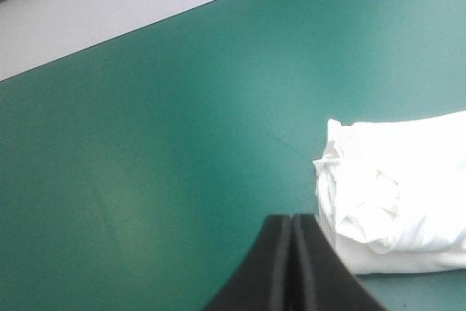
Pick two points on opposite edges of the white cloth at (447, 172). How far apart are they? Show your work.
Physical span ≈ 15.8 cm
Edges: (443, 116), (454, 268)
Apparent span = √((454 - 443)² + (268 - 116)²) = 152 px
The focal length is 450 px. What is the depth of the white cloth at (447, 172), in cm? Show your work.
Distance from the camera = focal length · physical span / apparent span = 450 · 15.8 / 152 = 46.8 cm
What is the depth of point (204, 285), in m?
0.46
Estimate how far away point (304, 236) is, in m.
0.10
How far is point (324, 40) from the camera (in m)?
0.58
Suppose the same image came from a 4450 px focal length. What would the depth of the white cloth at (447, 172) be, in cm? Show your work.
Distance from the camera = focal length · physical span / apparent span = 4450 · 15.8 / 152 = 462.6 cm
